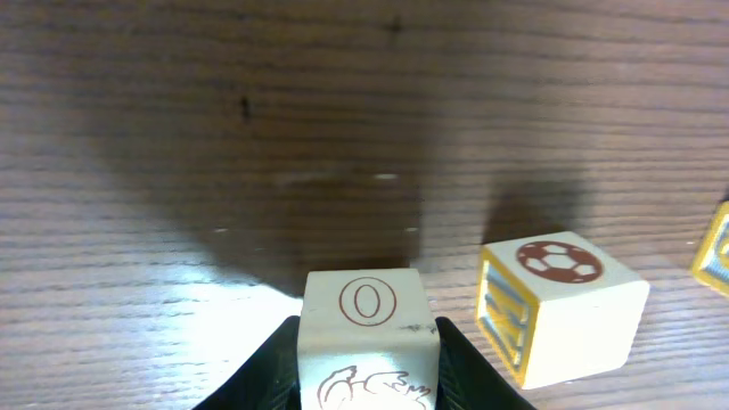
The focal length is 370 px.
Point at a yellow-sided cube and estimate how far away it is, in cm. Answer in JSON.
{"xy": [563, 296], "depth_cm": 8.7}
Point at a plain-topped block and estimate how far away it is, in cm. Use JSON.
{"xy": [368, 347], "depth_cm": 7.7}
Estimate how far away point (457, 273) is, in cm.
11.5
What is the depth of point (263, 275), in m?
0.101
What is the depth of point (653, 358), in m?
0.154
